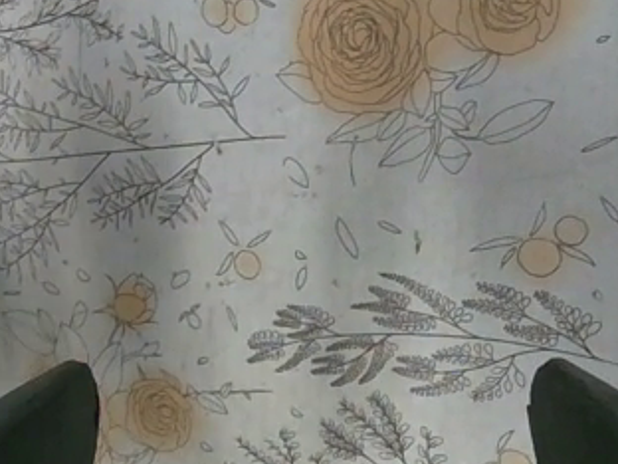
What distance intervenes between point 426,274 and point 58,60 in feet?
0.466

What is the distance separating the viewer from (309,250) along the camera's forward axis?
258 mm

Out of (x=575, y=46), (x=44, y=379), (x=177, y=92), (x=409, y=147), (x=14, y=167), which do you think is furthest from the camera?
(x=14, y=167)

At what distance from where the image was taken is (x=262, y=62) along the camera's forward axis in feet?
0.839

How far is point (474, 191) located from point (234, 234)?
0.077 meters

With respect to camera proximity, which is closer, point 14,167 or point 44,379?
point 44,379

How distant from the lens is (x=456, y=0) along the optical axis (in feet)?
0.753

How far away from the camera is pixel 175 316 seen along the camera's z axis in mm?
282

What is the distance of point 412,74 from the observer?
0.237m

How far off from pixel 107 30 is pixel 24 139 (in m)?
0.051

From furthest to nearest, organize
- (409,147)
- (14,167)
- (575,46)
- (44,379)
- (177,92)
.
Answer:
1. (14,167)
2. (177,92)
3. (409,147)
4. (575,46)
5. (44,379)

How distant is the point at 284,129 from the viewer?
256mm

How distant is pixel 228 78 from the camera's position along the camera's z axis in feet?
0.857

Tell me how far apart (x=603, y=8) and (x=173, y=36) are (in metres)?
0.127

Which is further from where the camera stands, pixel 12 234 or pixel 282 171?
pixel 12 234

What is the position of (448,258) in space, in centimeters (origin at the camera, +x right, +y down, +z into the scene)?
(3.9, 0.8, 24.0)

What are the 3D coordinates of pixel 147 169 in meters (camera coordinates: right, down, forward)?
(-0.052, -0.020, 0.278)

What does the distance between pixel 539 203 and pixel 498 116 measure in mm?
26

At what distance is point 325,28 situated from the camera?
0.808 feet

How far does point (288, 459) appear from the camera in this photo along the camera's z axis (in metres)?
0.271

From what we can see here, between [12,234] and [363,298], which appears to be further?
[12,234]

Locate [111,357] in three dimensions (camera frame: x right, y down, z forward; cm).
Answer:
(-6.8, 4.4, 29.5)

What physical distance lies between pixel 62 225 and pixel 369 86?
121mm
